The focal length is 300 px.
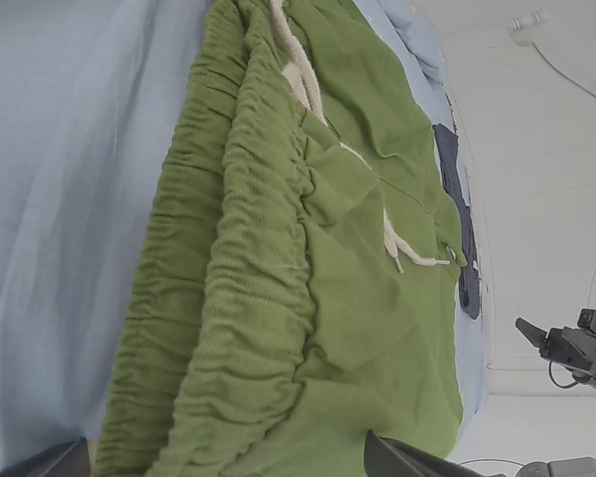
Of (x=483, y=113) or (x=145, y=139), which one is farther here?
(x=483, y=113)

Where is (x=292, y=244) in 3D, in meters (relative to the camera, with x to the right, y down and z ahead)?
(-0.002, 0.002, 0.083)

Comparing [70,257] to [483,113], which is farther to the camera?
[483,113]

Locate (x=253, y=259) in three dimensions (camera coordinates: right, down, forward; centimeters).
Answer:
(-1.0, 0.5, 7.0)

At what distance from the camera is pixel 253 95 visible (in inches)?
3.54

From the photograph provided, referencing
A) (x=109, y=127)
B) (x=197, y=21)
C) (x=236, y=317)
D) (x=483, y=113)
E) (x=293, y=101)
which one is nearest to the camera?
(x=236, y=317)

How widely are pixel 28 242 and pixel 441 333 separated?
41.8 cm

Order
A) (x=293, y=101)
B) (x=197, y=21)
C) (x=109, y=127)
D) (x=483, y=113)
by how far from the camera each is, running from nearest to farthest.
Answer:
1. (x=109, y=127)
2. (x=293, y=101)
3. (x=197, y=21)
4. (x=483, y=113)

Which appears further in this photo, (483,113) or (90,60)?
(483,113)

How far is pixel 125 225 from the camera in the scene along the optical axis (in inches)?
3.25

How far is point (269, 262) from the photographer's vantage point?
7.3 cm

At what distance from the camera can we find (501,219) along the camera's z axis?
957 millimetres

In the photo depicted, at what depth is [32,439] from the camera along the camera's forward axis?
1.75 inches

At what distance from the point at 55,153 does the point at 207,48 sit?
0.209 ft

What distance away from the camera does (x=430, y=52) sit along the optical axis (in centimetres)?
78.4

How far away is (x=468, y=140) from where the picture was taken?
3.625 feet

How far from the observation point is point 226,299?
0.06m

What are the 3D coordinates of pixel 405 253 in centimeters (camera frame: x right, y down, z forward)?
(8.9, 1.1, 25.1)

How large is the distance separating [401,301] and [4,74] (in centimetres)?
16.1

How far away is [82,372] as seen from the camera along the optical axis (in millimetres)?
61

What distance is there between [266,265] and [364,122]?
169 millimetres

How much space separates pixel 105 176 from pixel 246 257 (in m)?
0.05

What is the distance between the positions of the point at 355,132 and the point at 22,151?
7.30 inches
